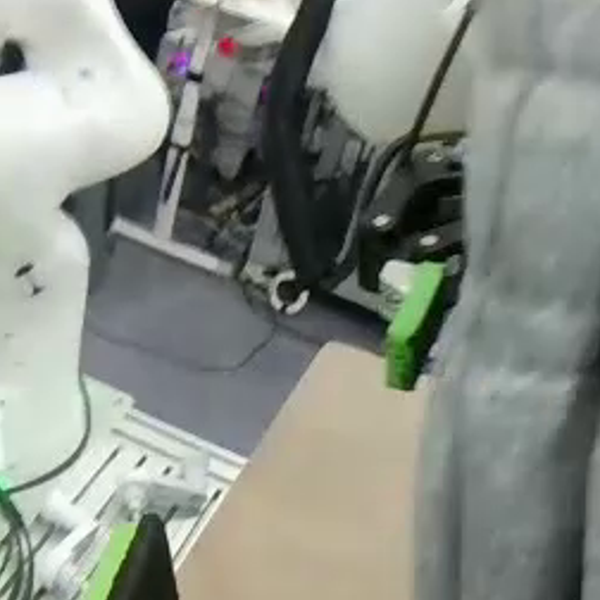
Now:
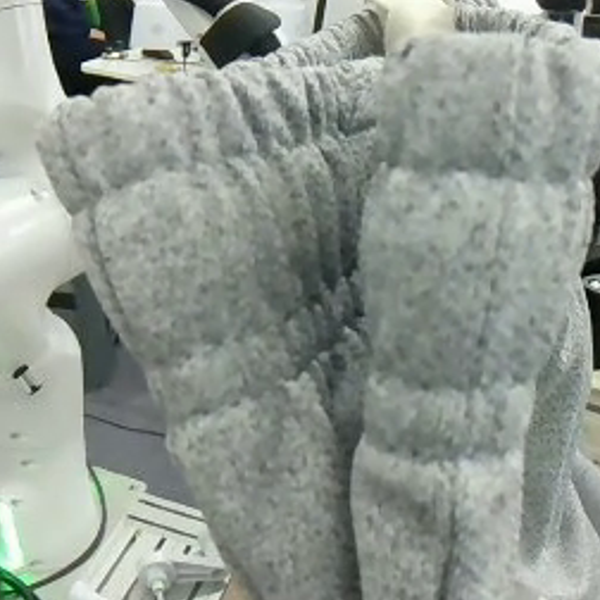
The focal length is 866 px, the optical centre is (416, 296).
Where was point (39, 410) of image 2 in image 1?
[38, 312]
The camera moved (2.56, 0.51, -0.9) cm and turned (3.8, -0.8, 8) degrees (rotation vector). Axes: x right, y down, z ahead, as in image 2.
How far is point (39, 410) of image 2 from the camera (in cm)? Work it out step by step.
In image 1: (38, 312)
Lens distortion: too large to triangulate
Estimated depth ≈ 70.6 cm
